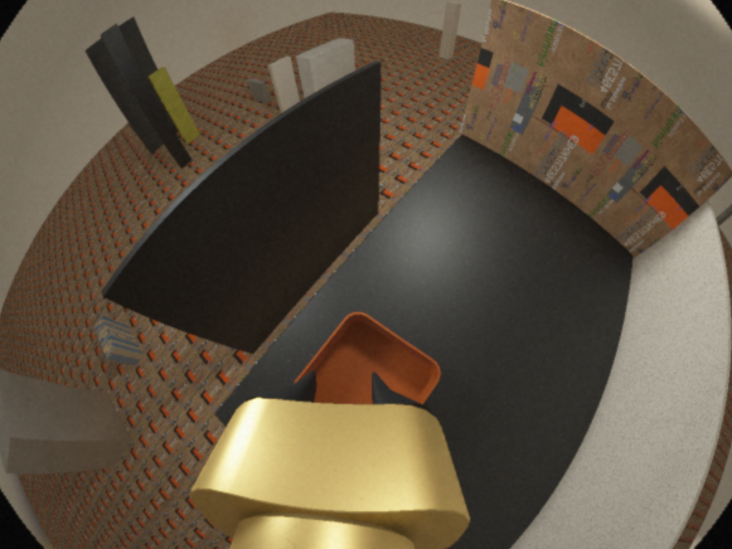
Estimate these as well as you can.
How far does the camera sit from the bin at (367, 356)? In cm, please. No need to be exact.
47 centimetres
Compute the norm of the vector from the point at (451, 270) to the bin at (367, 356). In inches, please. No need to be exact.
10 inches
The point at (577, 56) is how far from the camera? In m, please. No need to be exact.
0.30 metres
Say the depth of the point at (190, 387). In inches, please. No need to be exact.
44 inches
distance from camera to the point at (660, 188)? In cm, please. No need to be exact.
35 centimetres
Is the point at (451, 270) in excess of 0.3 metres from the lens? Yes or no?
Yes
